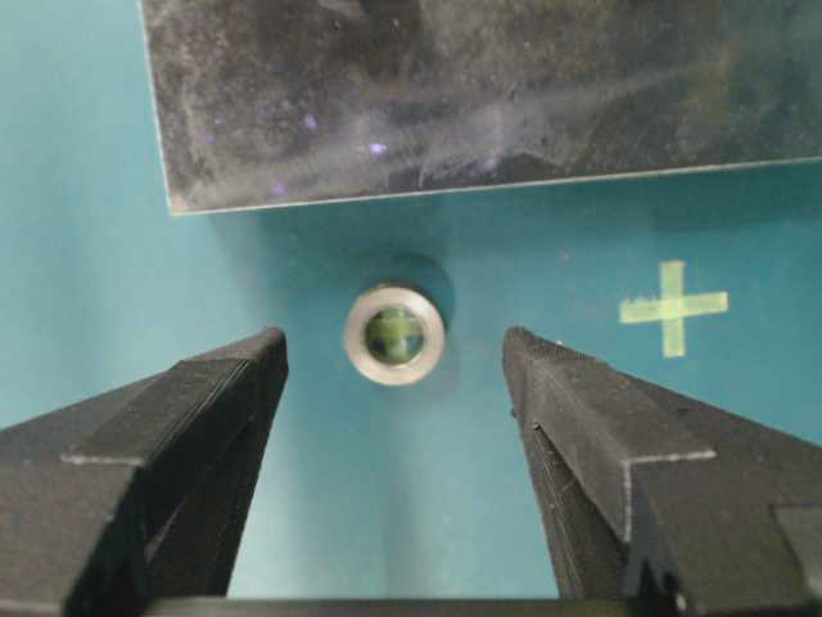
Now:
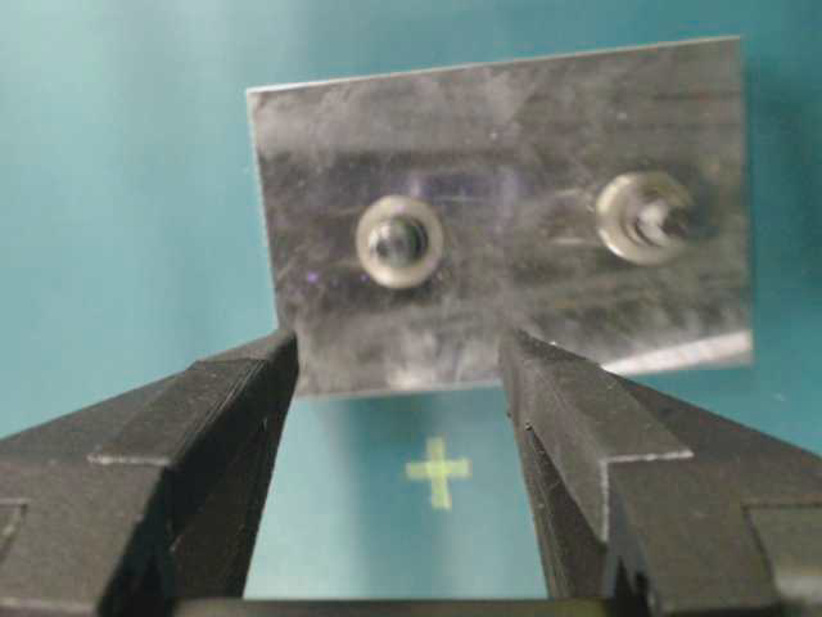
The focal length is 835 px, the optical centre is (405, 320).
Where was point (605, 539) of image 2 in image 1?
on the gripper
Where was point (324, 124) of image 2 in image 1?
out of view
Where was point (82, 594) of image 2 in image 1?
on the gripper
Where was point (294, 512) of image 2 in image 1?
hidden
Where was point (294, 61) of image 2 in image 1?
out of view
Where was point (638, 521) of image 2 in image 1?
on the gripper
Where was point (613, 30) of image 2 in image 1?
out of view
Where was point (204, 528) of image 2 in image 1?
on the gripper
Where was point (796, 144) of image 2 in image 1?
out of view
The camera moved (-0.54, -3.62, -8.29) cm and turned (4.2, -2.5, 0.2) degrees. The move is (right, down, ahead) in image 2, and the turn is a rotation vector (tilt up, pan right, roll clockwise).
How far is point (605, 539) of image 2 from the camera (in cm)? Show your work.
Same point in image 1: it moves with the camera, so can't triangulate
Depth ≈ 9.5 cm
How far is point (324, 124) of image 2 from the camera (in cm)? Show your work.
Same point in image 1: out of view, so can't triangulate
Depth ≈ 25.8 cm
